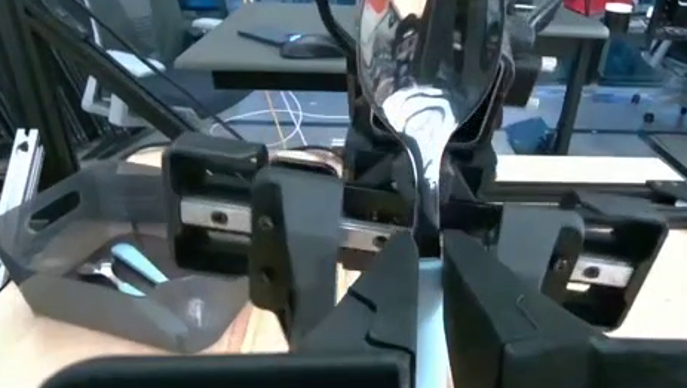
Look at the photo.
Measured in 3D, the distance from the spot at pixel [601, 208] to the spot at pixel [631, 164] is 23 inches.
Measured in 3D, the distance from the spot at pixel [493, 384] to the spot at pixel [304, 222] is 4 inches.
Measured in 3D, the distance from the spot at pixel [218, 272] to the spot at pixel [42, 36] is 15 inches.
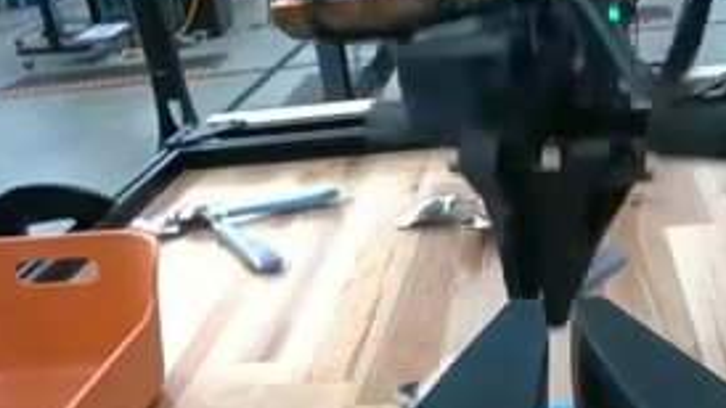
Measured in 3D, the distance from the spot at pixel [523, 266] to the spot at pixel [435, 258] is 7 inches.
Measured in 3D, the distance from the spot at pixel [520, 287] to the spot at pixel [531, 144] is 3 inches.
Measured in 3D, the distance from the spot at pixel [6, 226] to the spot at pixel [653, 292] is 19 inches.
